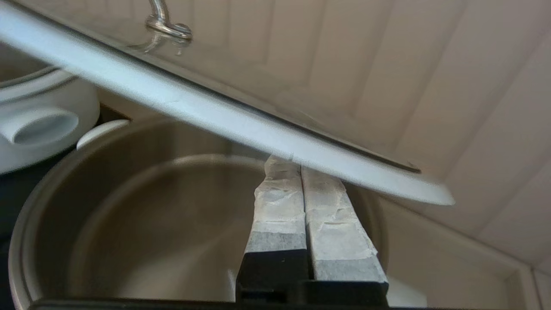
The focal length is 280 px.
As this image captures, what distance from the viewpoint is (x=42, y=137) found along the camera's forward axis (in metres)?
0.37

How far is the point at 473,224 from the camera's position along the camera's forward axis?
0.38m

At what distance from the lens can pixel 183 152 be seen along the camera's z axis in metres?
0.39

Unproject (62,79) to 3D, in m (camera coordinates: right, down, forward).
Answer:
(-0.311, -0.114, 0.397)

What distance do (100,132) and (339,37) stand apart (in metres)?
0.32

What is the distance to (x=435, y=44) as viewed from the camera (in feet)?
1.00

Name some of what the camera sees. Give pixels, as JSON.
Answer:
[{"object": "lid", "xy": [215, 112]}]

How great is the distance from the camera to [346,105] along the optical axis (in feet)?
1.28

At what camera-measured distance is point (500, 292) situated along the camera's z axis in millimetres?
348

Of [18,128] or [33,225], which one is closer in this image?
[33,225]

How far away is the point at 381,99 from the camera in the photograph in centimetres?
36.3

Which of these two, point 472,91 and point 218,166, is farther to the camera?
point 218,166

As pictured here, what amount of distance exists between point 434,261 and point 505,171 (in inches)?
5.84

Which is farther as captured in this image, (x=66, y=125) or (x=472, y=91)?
(x=66, y=125)

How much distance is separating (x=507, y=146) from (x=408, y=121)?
0.11 meters

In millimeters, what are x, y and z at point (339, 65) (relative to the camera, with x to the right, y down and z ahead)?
(85, -124, 371)

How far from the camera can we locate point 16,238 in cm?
20.8

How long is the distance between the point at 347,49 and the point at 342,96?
6.4 centimetres
